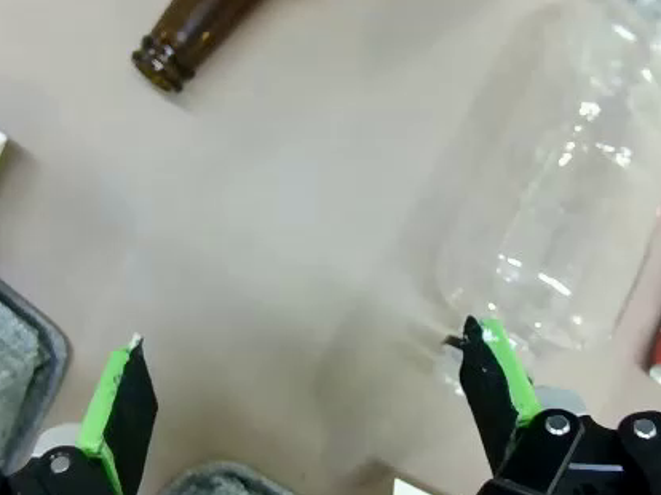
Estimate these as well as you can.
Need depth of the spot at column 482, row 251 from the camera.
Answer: 27 cm
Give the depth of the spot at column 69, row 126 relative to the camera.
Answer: 23 cm
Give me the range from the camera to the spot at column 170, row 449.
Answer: 23 cm
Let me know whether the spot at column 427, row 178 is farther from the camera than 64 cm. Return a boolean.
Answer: False
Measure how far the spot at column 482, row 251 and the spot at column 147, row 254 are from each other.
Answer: 15 cm
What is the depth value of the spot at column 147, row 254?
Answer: 24 cm
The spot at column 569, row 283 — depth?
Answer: 26 cm
